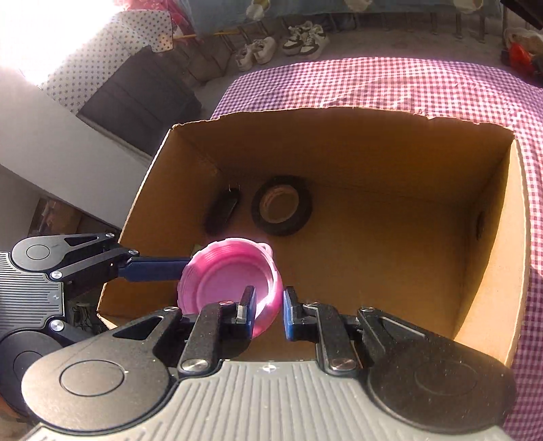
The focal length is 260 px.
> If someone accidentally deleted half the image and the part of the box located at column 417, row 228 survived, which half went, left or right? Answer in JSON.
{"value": "left"}
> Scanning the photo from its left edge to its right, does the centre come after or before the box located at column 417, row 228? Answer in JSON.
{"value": "before"}
